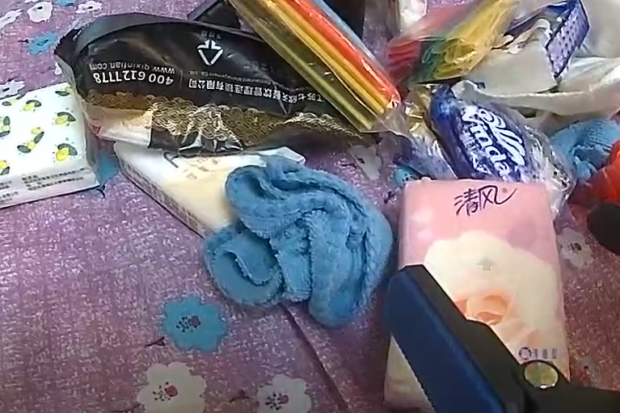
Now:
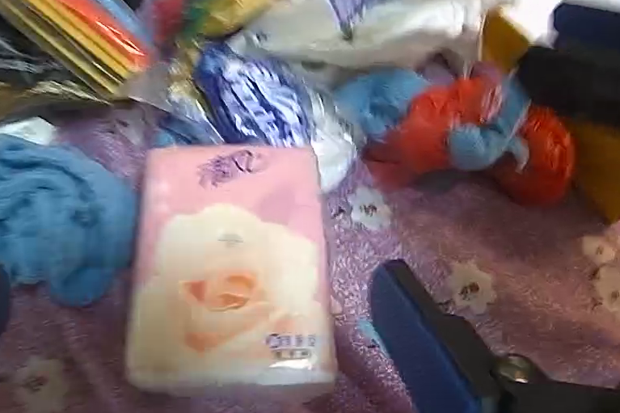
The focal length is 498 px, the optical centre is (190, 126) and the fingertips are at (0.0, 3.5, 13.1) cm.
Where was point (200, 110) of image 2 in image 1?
[437, 148]
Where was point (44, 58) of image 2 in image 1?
[301, 89]
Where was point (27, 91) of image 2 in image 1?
[282, 120]
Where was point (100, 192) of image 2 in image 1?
[369, 217]
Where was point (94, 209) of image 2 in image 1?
[364, 232]
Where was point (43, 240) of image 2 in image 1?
[320, 259]
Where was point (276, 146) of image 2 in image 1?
[514, 183]
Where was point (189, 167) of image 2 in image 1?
[445, 198]
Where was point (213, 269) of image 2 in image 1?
[473, 289]
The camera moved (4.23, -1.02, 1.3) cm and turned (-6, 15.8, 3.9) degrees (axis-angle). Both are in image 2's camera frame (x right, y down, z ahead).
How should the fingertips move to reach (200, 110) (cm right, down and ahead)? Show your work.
Same point in image 1: (437, 148)
Lens distortion: too large to triangulate
Depth by eye ≈ 19.0 cm
Right of the camera = (x - centre x) · depth / focal length = (200 - 190) · 19.0 / 498 = 0.4 cm
Down from the camera = (y - centre y) · depth / focal length = (110 - 126) · 19.0 / 498 = -0.6 cm
Offset = (right, down, depth) - fingertips = (0.4, -0.6, 19.0) - (0.0, 3.5, 13.1) = (0.4, -4.1, 5.9) cm
Would the fingertips close on that exact spot? no
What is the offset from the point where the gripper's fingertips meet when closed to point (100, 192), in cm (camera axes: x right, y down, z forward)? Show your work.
Same point in image 1: (369, 217)
Lens distortion: too large to triangulate
Depth by eye ≈ 14.7 cm
Right of the camera = (x - centre x) · depth / focal length = (100 - 190) · 14.7 / 498 = -2.7 cm
Down from the camera = (y - centre y) · depth / focal length = (192 - 126) · 14.7 / 498 = 1.9 cm
Offset = (right, down, depth) - fingertips = (-2.7, 1.9, 14.7) - (0.0, 3.5, 13.1) = (-2.7, -1.6, 1.6) cm
Would the fingertips close on that exact spot? no
